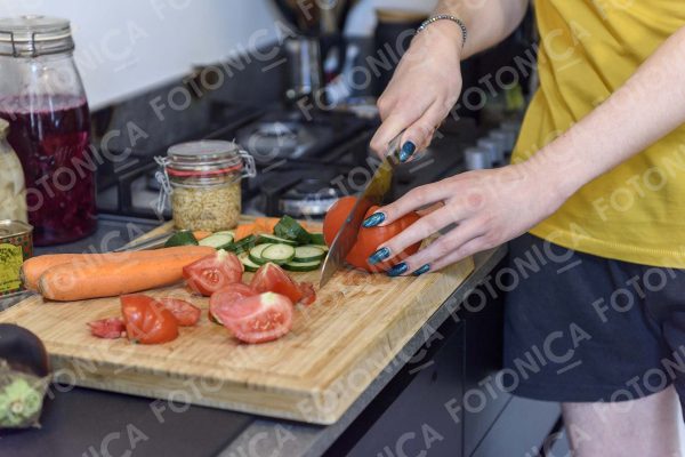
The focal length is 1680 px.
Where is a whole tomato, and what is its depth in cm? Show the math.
Position in the image: (367, 235)
Edges: (324, 219), (414, 251)
Size in the image = sqrt((414 - 324)^2 + (251 - 219)^2) = 96 px
Physical size: about 9.2 cm
Depth = focal length * physical size / size in the image = 1680 * 9.2 / 96 = 161.0 cm
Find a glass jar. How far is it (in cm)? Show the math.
Position in the image: (204, 183)
Edges: (186, 229), (222, 141)
Size in the image = sqrt((222 - 186)^2 + (229 - 141)^2) = 95 px
Physical size: about 9.9 cm
Depth = focal length * physical size / size in the image = 1680 * 9.9 / 95 = 175.1 cm
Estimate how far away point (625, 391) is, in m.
1.775
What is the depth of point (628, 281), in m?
1.702
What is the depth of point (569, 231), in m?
1.727
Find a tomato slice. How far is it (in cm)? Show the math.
Position in the image: (259, 318)
Edges: (222, 321), (291, 313)
Size in the image = sqrt((291 - 222)^2 + (321 - 313)^2) = 69 px
Physical size: about 6.1 cm
Depth = focal length * physical size / size in the image = 1680 * 6.1 / 69 = 148.5 cm
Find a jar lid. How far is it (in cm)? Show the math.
Position in the image: (203, 158)
Edges: (169, 160), (241, 157)
Size in the image = sqrt((241 - 169)^2 + (160 - 157)^2) = 72 px
Physical size: about 7.5 cm
Depth = focal length * physical size / size in the image = 1680 * 7.5 / 72 = 175.0 cm
